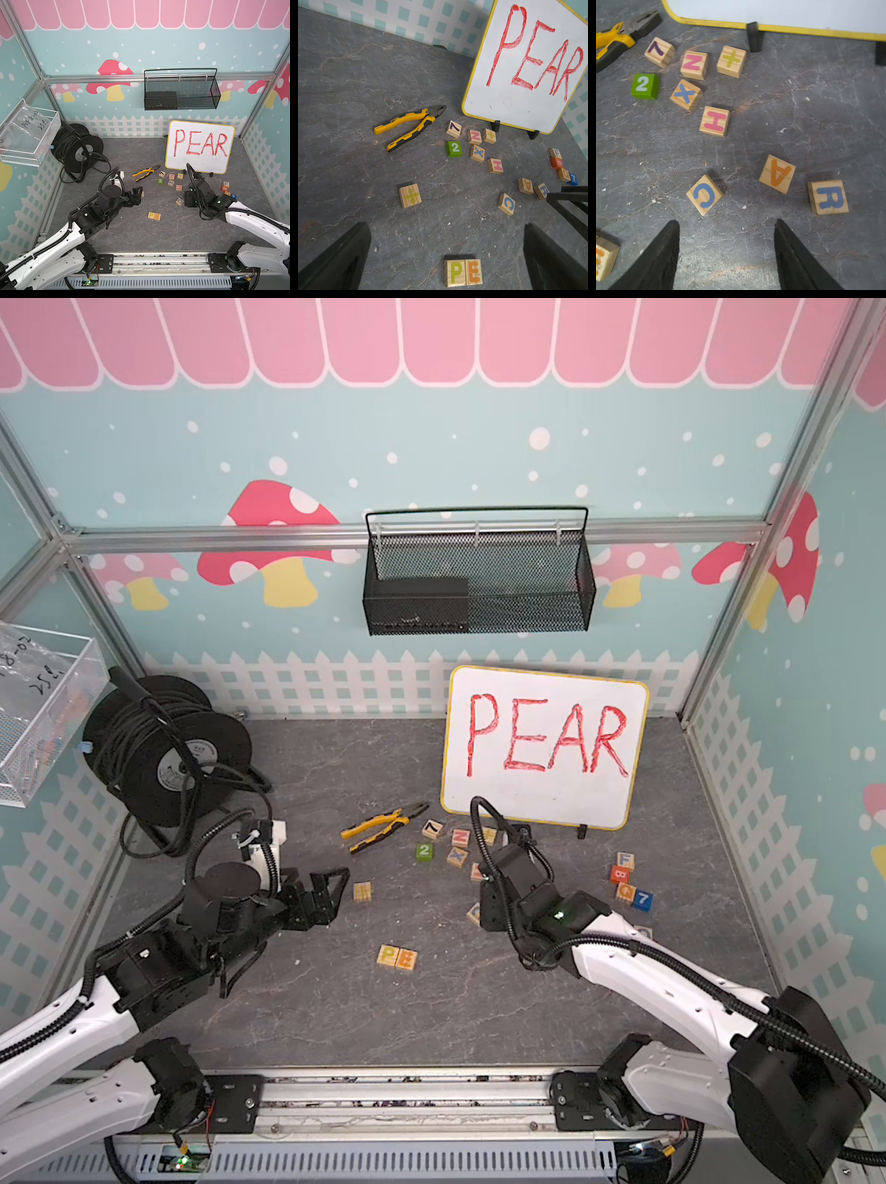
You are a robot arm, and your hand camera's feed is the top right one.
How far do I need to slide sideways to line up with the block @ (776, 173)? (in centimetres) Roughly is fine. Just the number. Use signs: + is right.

5

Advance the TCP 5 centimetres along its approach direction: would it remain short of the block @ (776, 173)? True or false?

true

